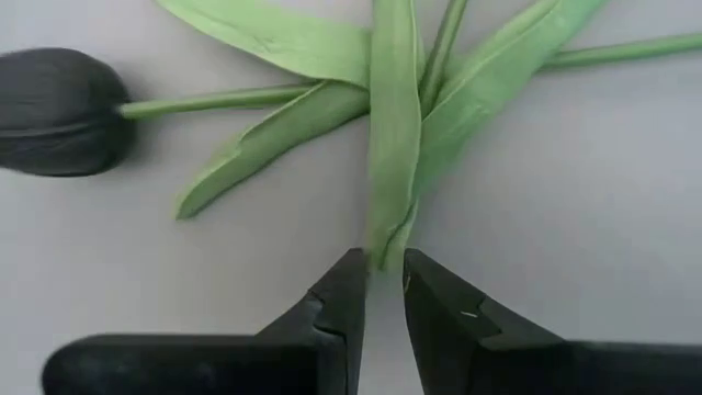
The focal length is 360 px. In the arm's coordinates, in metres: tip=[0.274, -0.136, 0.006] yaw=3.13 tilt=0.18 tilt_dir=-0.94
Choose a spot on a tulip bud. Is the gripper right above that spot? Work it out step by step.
Tulip bud: at (67, 135)
Going straight down, the gripper lands at: (387, 249)
Error right in the image ≈ -0.093 m
Error up in the image ≈ 0.038 m
Image right, in the arm's axes = (cos(yaw), sin(yaw)) = (cos(3.13), sin(3.13)) = (-1.000, 0.012)
Image up, in the arm's axes = (-sin(yaw), cos(yaw)) = (-0.012, -1.000)
Move = error right × image right + error up × image up = -0.093 × (-1.000, 0.012) + 0.038 × (-0.012, -1.000) = (0.093, -0.039) m
New position = tip + move = (0.274, -0.136) + (0.093, -0.039) = (0.367, -0.175) m
Distance to move = √(0.093² + (-0.039)²) = 0.101 m
Lined up (within 0.02 m)? 0.101 ≥ 0.02, so no
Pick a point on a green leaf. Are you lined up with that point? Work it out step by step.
Green leaf: at (396, 114)
Going straight down, the gripper lands at: (387, 249)
Error right in the image ≈ 0.001 m
Error up in the image ≈ 0.044 m
Image right, in the arm's axes = (cos(yaw), sin(yaw)) = (cos(3.13), sin(3.13)) = (-1.000, 0.012)
Image up, in the arm's axes = (-sin(yaw), cos(yaw)) = (-0.012, -1.000)
Move = error right × image right + error up × image up = 0.001 × (-1.000, 0.012) + 0.044 × (-0.012, -1.000) = (-0.002, -0.044) m
New position = tip + move = (0.274, -0.136) + (-0.002, -0.044) = (0.272, -0.180) m
Distance to move = √((-0.002)² + (-0.044)²) = 0.044 m
Lined up (within 0.02 m)? 0.044 ≥ 0.02, so no
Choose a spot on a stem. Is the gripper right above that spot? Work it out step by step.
Stem: at (267, 97)
Going straight down, the gripper lands at: (387, 249)
Error right in the image ≈ -0.040 m
Error up in the image ≈ 0.050 m
Image right, in the arm's axes = (cos(yaw), sin(yaw)) = (cos(3.13), sin(3.13)) = (-1.000, 0.012)
Image up, in the arm's axes = (-sin(yaw), cos(yaw)) = (-0.012, -1.000)
Move = error right × image right + error up × image up = -0.040 × (-1.000, 0.012) + 0.050 × (-0.012, -1.000) = (0.039, -0.050) m
New position = tip + move = (0.274, -0.136) + (0.039, -0.050) = (0.313, -0.186) m
Distance to move = √(0.039² + (-0.050)²) = 0.063 m
Lined up (within 0.02 m)? 0.063 ≥ 0.02, so no
